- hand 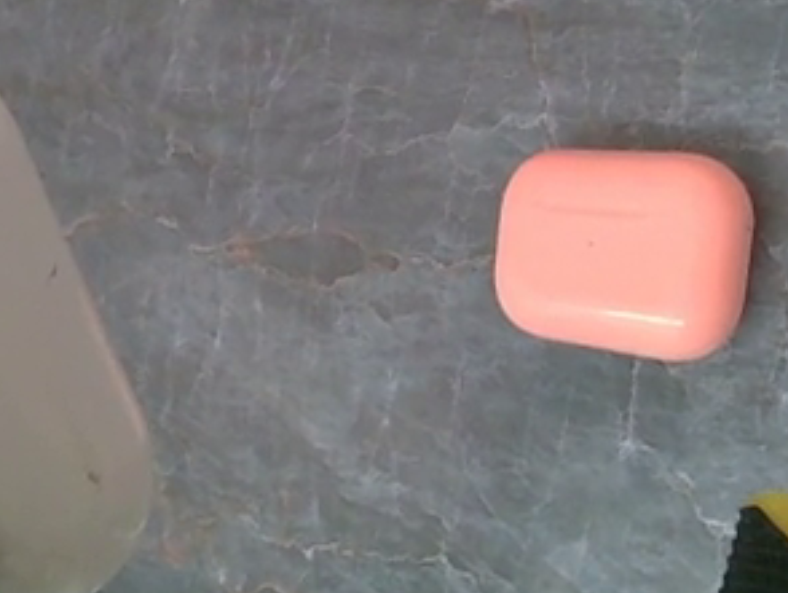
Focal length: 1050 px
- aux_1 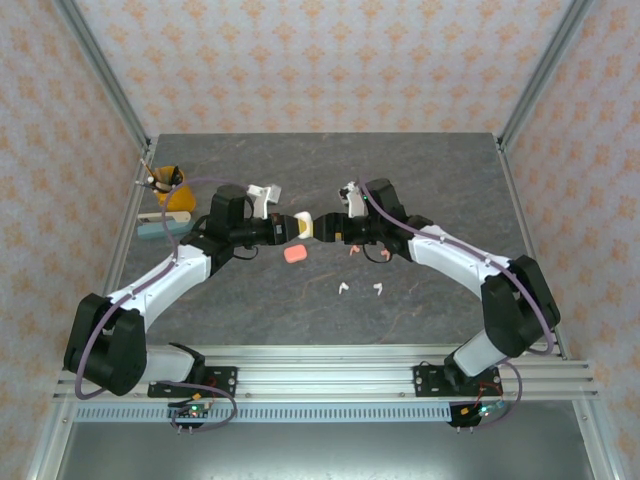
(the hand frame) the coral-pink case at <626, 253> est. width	0.06 m
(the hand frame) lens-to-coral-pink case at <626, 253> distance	0.23 m
